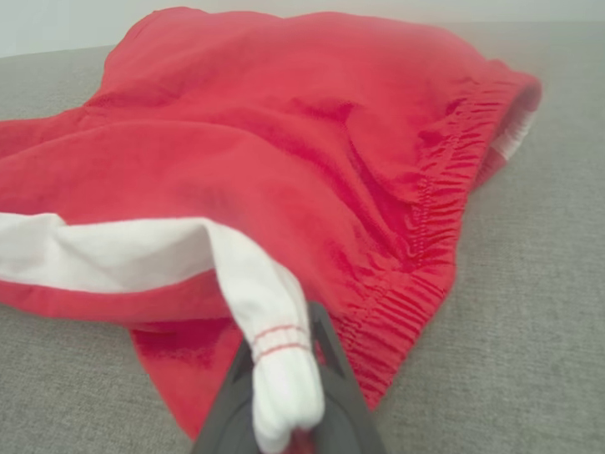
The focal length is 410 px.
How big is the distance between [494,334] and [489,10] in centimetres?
48.4

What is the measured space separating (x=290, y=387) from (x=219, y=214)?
0.295 feet

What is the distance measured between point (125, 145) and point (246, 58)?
0.097 meters

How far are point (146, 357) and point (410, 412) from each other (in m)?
0.085

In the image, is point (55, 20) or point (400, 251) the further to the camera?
point (55, 20)

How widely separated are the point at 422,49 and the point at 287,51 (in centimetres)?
7.8

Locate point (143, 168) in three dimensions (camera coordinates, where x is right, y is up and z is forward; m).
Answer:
(-0.070, 0.026, 0.181)

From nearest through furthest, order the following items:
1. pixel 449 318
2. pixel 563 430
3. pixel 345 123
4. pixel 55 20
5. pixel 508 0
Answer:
pixel 563 430 < pixel 449 318 < pixel 345 123 < pixel 508 0 < pixel 55 20

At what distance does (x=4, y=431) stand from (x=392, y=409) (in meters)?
0.129

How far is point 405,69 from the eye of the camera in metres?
0.200

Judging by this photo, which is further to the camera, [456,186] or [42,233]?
[456,186]

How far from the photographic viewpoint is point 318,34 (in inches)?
9.52

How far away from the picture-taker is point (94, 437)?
12.0 cm

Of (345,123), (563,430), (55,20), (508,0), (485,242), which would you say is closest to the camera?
(563,430)

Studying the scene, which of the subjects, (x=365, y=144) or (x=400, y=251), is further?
(x=365, y=144)

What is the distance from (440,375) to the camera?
124 millimetres

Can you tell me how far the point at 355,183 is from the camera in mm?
165

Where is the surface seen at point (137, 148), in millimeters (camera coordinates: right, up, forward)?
(-74, 35, 185)

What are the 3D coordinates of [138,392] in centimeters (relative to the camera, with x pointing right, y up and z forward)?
(-5.5, -5.5, 12.9)

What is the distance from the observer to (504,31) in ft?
1.086

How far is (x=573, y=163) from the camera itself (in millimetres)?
188

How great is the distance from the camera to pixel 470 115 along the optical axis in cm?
16.9

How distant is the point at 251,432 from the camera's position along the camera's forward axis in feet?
0.209
